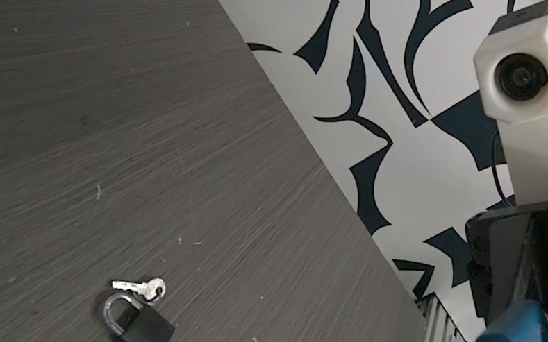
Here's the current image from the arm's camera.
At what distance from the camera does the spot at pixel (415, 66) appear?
671 millimetres from the camera.
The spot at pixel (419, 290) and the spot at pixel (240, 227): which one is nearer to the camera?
Pretty sure it's the spot at pixel (240, 227).
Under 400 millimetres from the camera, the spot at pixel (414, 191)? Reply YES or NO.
NO
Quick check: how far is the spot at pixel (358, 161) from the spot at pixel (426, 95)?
Best guess: 156 millimetres.
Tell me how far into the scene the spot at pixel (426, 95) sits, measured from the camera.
I'd say 676 millimetres.
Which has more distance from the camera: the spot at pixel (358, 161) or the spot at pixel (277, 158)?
The spot at pixel (358, 161) sits farther back.
